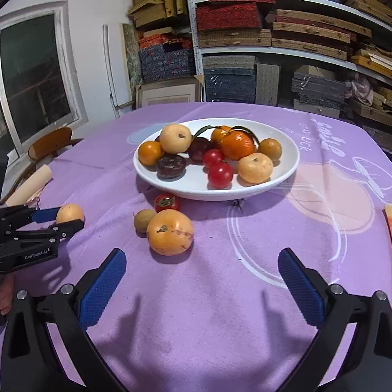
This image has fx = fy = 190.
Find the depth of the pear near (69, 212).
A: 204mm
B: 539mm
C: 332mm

A

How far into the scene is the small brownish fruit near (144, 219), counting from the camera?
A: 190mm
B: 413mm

A

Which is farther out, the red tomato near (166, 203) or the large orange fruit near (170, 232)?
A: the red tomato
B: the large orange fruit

A

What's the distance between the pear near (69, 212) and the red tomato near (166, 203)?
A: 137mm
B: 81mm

A

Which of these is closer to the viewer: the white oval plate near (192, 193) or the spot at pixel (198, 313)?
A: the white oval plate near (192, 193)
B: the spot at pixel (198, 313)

B

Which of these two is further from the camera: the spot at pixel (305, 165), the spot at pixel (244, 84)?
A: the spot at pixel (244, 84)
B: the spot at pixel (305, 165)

A

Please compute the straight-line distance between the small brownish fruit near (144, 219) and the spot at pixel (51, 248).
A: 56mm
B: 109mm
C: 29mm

B

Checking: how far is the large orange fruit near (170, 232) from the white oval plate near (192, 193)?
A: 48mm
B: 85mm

A

